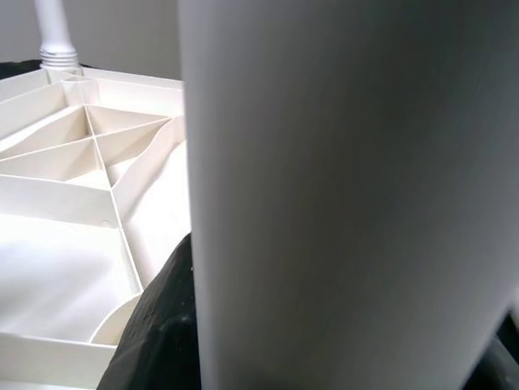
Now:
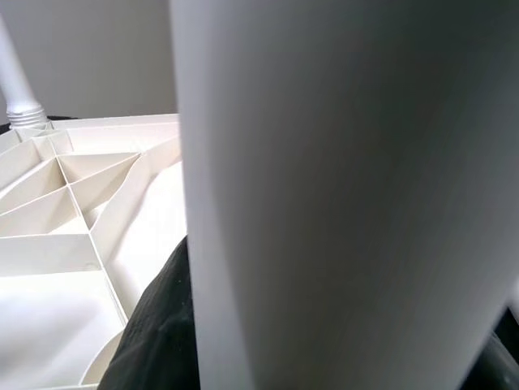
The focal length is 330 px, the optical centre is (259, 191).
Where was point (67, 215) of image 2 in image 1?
[88, 167]
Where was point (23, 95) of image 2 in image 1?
[59, 36]
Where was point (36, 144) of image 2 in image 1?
[64, 88]
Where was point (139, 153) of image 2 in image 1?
[169, 118]
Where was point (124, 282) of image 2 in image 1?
[139, 246]
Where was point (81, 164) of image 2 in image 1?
[108, 118]
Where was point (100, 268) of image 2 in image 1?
[117, 226]
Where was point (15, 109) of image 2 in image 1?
[49, 48]
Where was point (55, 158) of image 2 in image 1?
[83, 107]
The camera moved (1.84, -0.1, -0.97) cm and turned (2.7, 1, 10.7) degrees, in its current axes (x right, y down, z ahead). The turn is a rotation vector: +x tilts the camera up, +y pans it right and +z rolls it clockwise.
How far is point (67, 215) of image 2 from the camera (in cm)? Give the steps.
In image 1: (88, 167)
Lens distortion: small
With the camera's turn undone = (88, 167) rotated by (-2.7, -1, -10.7) degrees = (81, 215)
Shift in x = 81 - 67 = 14 px
Pixels from centre = 81 - 259 = -178 px
Depth = (focal length · move right - pixels from centre · move ahead) / shift = (330 · 1.84 - (-178) · (-0.97)) / 14 = (607.2 - 172.66) / 14 = 434.54 / 14 = 31.0 cm
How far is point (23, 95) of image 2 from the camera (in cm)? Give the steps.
In image 1: (59, 36)
Lens distortion: small
With the camera's turn undone = (59, 36) rotated by (-2.7, -1, -10.7) degrees = (31, 93)
Shift in x = 31 - 23 = 8 px, too small to triangulate
Depth by eye ≈ 46.0 cm
